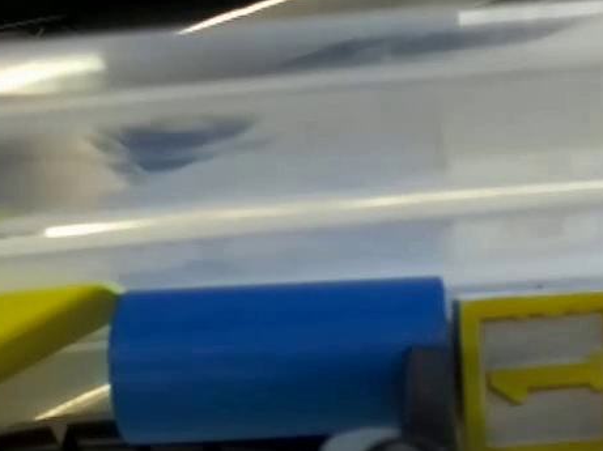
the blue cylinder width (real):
2.7 cm
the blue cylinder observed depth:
16.8 cm
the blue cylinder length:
5.1 cm
